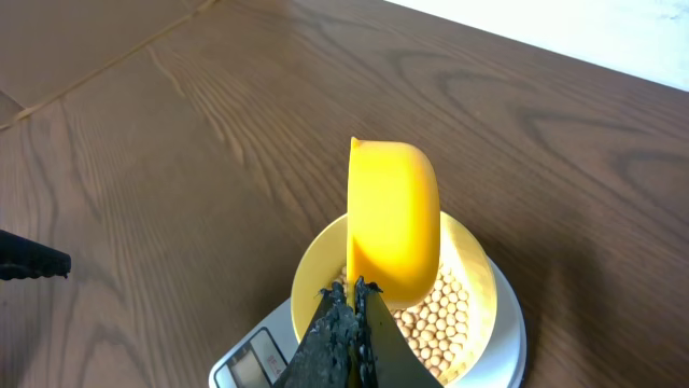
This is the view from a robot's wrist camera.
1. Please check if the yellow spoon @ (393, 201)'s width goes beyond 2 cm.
Yes.
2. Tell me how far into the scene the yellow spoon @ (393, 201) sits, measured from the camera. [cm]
Around 11.1 cm.
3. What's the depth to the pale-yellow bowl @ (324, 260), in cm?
About 24.0 cm.
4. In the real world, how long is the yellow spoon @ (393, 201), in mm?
Best guess, 56 mm.
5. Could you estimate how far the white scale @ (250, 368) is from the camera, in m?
The camera is 0.261 m from the white scale @ (250, 368).
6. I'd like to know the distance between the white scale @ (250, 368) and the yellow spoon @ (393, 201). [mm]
That's roughly 216 mm.
